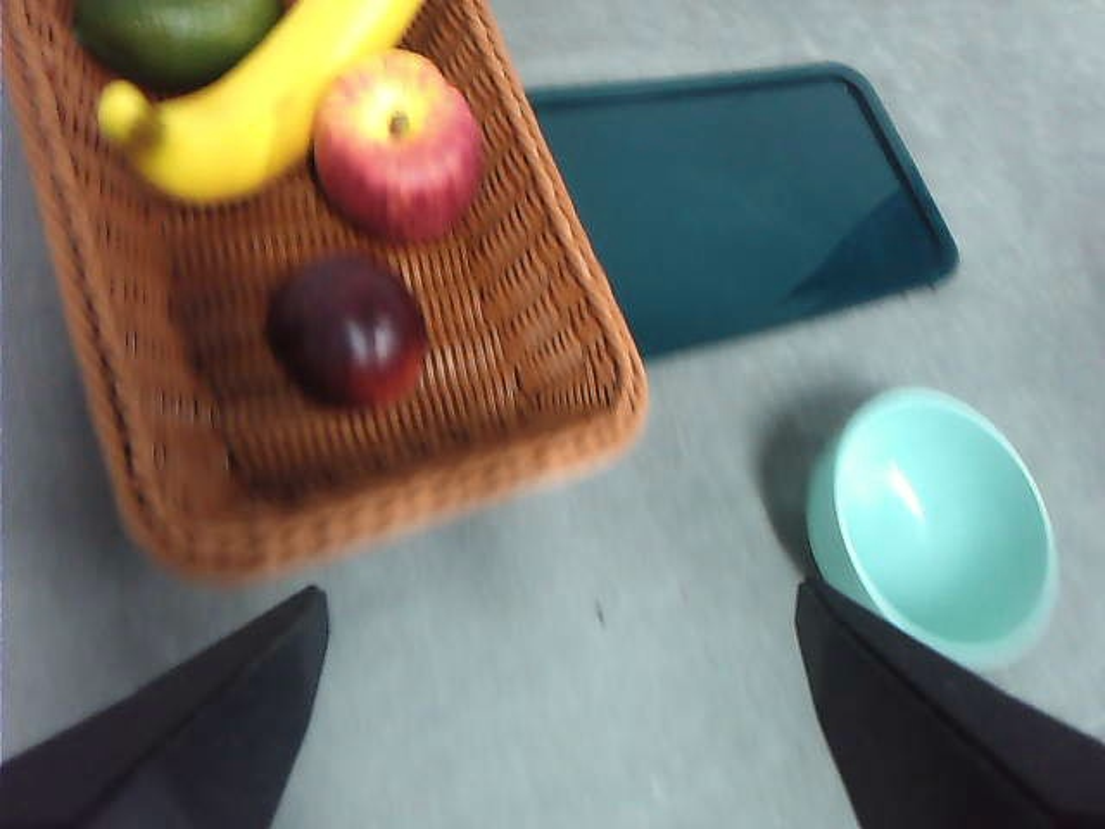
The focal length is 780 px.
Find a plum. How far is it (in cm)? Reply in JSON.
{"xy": [347, 330], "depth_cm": 28.6}
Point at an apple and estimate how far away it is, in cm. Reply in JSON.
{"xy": [399, 144], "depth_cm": 31.3}
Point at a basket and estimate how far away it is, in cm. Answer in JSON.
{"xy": [570, 370], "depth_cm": 34.2}
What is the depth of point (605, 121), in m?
0.446
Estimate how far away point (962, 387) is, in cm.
46.8
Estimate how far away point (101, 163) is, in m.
0.306
